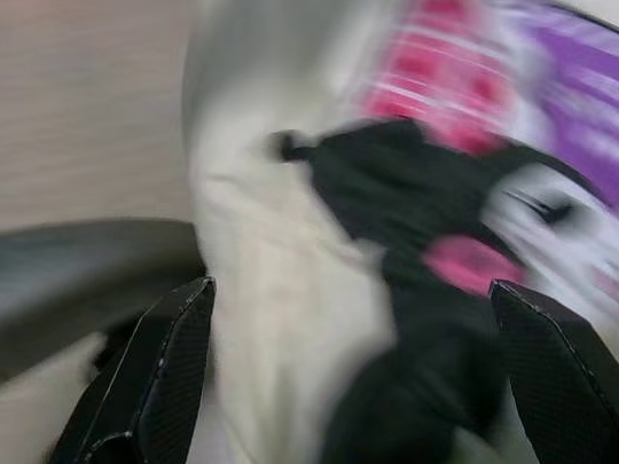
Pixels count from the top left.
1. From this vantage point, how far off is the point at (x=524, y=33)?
22.0 centimeters
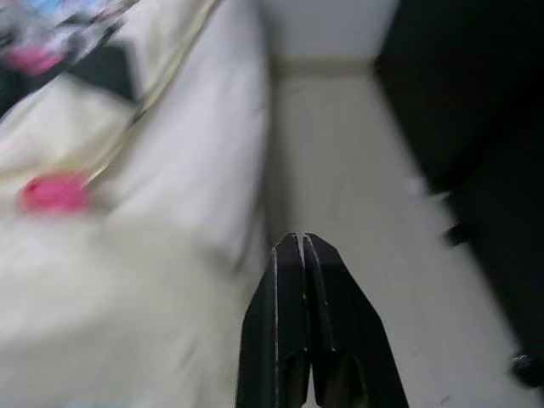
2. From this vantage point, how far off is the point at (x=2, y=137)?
24.9 centimeters
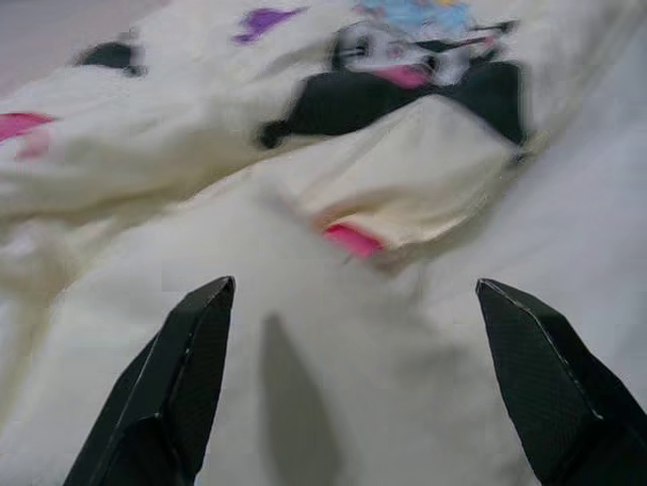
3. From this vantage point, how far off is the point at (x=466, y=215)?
21.6 centimeters
